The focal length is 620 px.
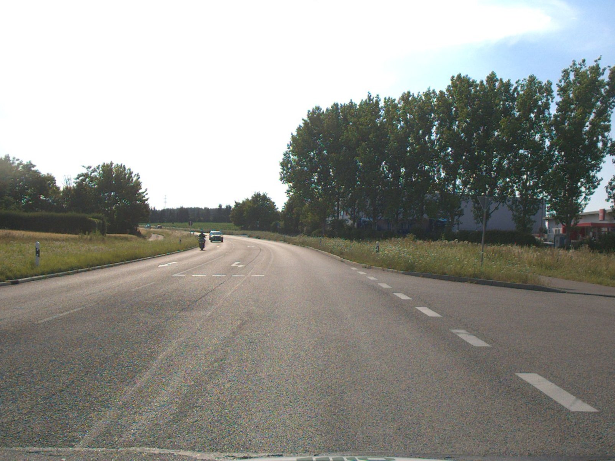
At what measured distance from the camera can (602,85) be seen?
58407 millimetres

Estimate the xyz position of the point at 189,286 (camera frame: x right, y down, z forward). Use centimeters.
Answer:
(-341, 155, 1798)

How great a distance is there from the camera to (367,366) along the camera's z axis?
7.16 meters

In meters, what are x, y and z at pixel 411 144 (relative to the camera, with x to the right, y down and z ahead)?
(13.21, -10.45, 79.00)

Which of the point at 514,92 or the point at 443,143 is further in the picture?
the point at 443,143

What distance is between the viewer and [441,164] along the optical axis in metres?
71.3

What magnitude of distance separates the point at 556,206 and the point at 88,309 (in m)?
52.6

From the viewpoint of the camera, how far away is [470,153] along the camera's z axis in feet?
225

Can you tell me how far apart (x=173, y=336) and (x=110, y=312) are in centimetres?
321

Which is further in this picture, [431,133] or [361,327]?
[431,133]

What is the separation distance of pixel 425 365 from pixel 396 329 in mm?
2688

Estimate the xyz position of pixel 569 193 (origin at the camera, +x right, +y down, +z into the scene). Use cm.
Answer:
(2492, -335, 5889)

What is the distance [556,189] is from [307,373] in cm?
5511

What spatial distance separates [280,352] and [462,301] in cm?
727

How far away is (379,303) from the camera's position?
13606 millimetres

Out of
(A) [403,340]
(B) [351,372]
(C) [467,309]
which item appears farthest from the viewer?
(C) [467,309]

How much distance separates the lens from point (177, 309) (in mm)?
12550

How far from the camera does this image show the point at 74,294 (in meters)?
15.4

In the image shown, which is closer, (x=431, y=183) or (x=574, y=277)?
(x=574, y=277)

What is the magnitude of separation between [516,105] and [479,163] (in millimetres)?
8114

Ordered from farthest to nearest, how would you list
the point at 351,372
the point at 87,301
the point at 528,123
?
the point at 528,123 → the point at 87,301 → the point at 351,372

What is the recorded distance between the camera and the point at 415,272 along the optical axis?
76.0 feet

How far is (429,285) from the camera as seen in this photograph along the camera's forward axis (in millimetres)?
18782
